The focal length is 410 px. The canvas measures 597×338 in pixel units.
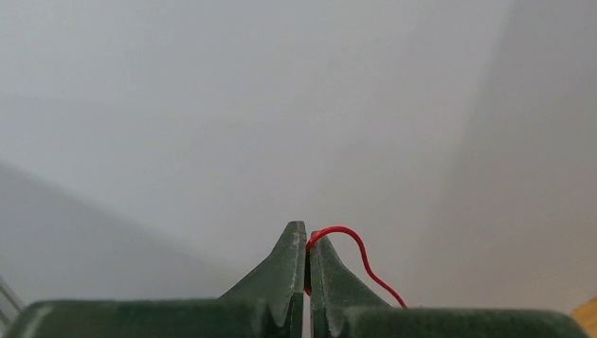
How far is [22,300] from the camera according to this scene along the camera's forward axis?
60.1cm

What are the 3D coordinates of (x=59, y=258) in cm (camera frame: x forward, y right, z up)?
(59.8, -34.9, -13.2)

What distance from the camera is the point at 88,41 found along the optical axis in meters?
0.545

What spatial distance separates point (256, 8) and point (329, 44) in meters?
0.114

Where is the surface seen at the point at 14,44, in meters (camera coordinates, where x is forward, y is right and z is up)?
(0.532, -0.360, 0.157)

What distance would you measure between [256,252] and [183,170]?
0.171 metres

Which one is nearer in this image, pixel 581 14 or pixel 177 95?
pixel 177 95

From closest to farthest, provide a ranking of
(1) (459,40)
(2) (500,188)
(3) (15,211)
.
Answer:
(3) (15,211), (1) (459,40), (2) (500,188)

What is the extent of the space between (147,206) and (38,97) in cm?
20.0

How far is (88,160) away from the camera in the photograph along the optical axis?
0.578 metres

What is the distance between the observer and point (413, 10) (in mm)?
611

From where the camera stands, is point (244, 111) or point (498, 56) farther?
point (498, 56)

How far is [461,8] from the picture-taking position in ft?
2.040

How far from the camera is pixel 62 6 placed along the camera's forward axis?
20.91 inches

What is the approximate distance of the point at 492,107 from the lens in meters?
0.667

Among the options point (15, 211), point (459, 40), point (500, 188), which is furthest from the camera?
point (500, 188)

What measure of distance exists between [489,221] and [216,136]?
49.1cm

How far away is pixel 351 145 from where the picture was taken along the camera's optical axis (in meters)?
0.640

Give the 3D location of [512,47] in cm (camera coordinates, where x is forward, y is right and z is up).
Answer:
(65.0, 34.3, 19.4)

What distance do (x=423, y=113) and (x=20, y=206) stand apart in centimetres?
60.7

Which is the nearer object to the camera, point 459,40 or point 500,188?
point 459,40

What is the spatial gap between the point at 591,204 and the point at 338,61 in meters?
0.558

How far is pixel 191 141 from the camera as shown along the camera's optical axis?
23.51 inches
